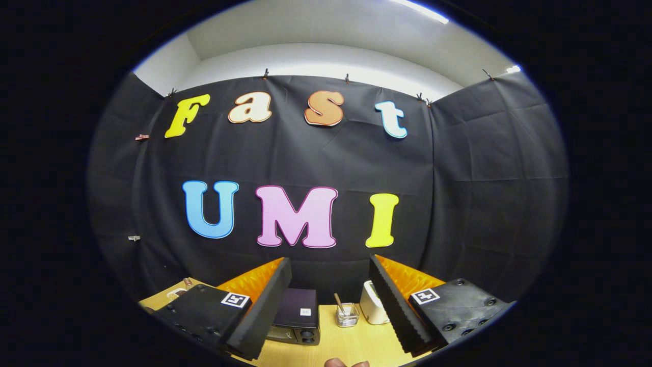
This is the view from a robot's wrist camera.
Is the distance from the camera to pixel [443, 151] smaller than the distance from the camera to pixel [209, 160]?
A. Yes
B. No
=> B
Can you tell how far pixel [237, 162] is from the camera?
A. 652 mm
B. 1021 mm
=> A
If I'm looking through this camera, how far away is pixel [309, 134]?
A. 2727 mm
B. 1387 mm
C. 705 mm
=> C
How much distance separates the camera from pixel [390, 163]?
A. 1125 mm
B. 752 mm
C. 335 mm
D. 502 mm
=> B
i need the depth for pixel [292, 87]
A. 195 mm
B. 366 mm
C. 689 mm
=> C
